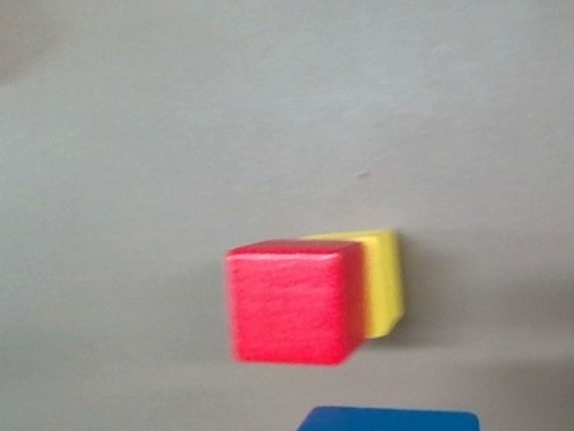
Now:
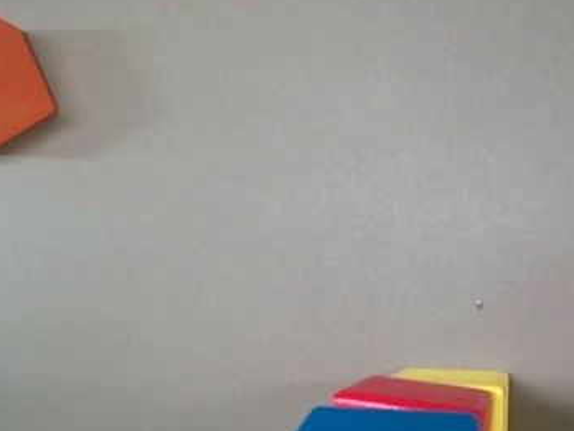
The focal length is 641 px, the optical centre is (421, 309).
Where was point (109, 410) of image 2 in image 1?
[71, 302]
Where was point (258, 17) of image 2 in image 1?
out of view
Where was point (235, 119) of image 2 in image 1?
[133, 34]
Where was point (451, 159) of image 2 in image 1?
[323, 50]
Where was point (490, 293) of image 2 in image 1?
[370, 164]
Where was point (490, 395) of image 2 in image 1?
[362, 242]
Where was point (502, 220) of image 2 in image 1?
[372, 99]
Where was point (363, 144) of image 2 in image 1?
[247, 45]
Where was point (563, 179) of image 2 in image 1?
[419, 57]
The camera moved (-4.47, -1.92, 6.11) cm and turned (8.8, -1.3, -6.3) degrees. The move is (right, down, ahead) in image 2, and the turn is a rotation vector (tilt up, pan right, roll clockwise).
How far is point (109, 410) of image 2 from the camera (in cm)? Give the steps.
In image 1: (71, 302)
Lens distortion: small
Without the rotation = (71, 302) rotated by (-8.8, 1.3, 6.3) degrees = (85, 363)
Shift in y = 363 − 410 = -47 px
Pixels from centre = 363 − 309 = 54 px
Depth = (focal length × move down − pixels from centre × move ahead) ÷ shift = (641 × (-1.92) − 54 × 6.11) ÷ (-47) = (-1230.72 − 329.94) ÷ (-47) = -1560.66 ÷ (-47) = 33.2 cm
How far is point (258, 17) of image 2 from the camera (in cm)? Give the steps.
In image 1: out of view, so can't triangulate
Estimated depth ≈ 30.7 cm
